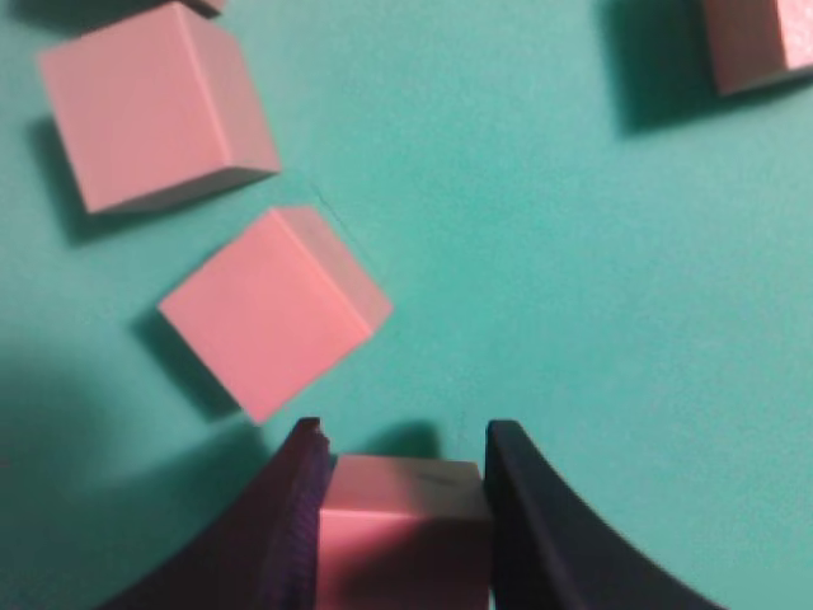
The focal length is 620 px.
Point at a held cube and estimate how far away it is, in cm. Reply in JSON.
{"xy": [404, 529], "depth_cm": 10.0}
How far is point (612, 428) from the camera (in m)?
0.142
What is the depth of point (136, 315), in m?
0.148
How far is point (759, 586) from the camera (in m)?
0.143
